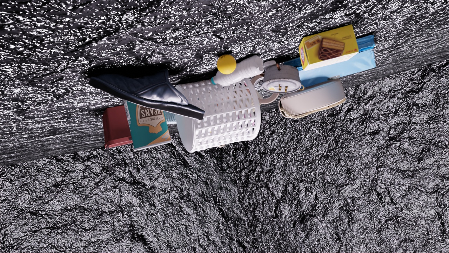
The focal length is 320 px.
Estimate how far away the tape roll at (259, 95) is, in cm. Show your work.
Edge pixels: (252, 78), (272, 102)
Physical size ≈ 9.7 cm
Size in the image = √((272 - 252)² + (102 - 78)²) = 31 px
Depth = focal length × physical size / size in the image = 320 × 9.7 / 31 = 100.1 cm
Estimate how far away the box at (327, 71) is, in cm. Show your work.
Edge pixels: (283, 63), (373, 35)
Physical size ≈ 26.5 cm
Size in the image = √((373 - 283)² + (63 - 35)²) = 94 px
Depth = focal length × physical size / size in the image = 320 × 26.5 / 94 = 90.2 cm
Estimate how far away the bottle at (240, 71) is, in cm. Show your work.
Edge pixels: (213, 83), (263, 61)
Physical size ≈ 13.0 cm
Size in the image = √((263 - 213)² + (83 - 61)²) = 55 px
Depth = focal length × physical size / size in the image = 320 × 13.0 / 55 = 75.6 cm
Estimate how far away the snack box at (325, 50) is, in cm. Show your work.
Edge pixels: (299, 55), (356, 40)
Physical size ≈ 12.8 cm
Size in the image = √((356 - 299)² + (55 - 40)²) = 59 px
Depth = focal length × physical size / size in the image = 320 × 12.8 / 59 = 69.4 cm
